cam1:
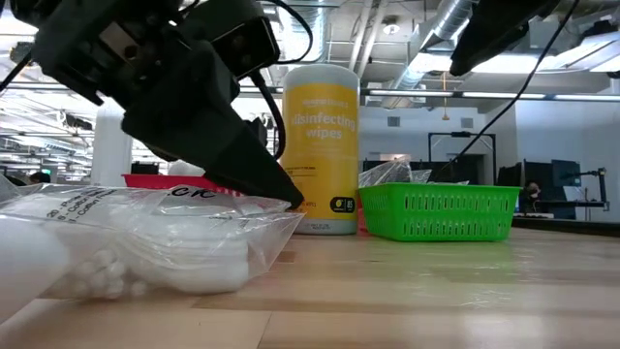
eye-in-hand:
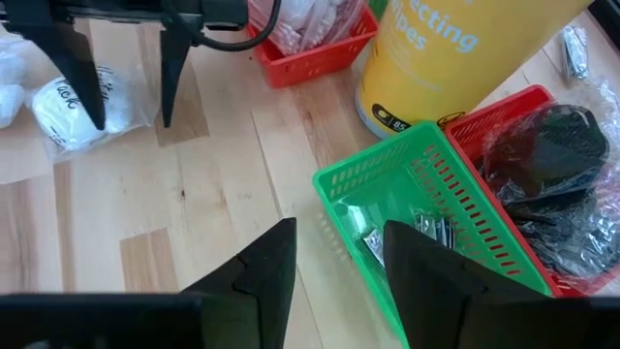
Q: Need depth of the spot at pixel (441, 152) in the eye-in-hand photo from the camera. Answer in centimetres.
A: 25.2 cm.
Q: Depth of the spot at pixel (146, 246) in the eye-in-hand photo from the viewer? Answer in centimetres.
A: 25.5 cm.
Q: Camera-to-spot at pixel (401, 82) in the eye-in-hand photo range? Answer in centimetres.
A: 23.2 cm.
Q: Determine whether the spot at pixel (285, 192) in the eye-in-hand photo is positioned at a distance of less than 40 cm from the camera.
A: Yes.
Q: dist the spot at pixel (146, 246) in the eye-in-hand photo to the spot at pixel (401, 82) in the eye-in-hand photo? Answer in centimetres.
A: 23.8 cm.
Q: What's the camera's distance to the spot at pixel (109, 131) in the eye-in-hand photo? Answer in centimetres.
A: 26.4 cm.
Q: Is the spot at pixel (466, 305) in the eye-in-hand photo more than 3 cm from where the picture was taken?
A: Yes.
